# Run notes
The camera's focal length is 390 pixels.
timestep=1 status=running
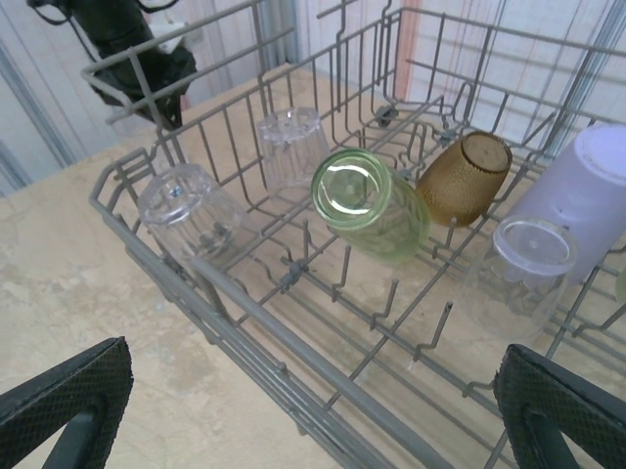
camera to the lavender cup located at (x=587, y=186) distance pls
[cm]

Its depth is about 26.7 centimetres.

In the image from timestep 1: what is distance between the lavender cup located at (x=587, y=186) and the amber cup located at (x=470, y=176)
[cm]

That's roughly 9.5 centimetres.

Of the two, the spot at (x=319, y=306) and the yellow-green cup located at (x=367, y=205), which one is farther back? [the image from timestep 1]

The spot at (x=319, y=306), by depth.

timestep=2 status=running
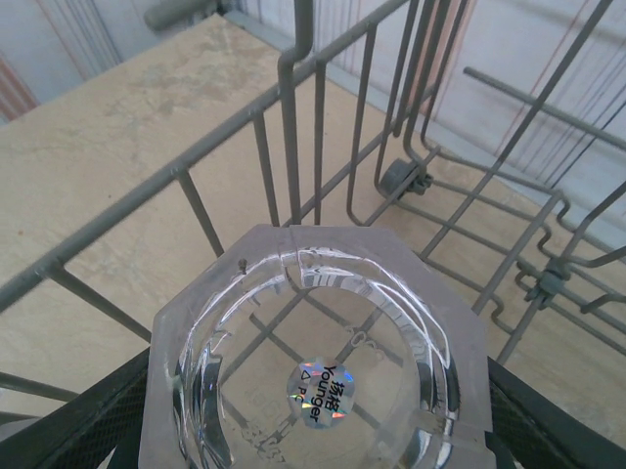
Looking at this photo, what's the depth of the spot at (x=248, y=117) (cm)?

The spot at (x=248, y=117) sits about 11.6 centimetres away.

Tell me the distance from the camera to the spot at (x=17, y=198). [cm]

30.2 centimetres, roughly.

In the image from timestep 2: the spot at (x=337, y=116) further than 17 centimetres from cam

yep

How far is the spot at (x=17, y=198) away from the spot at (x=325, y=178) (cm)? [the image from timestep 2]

About 24.6 centimetres apart.

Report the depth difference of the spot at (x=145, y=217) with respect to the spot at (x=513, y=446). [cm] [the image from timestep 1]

Depth difference is 23.0 centimetres.

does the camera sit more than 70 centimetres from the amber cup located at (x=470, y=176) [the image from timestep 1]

nope

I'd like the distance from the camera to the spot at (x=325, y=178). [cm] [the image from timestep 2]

Depth: 31.1 centimetres.

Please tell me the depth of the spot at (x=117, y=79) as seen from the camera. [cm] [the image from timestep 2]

Maybe 37.9 centimetres.

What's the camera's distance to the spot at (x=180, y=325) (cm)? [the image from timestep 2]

7.9 centimetres from the camera.

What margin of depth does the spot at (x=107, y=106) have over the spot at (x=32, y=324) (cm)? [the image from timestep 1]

It's 24.4 centimetres deeper.

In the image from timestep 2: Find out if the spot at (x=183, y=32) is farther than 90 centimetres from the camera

nope

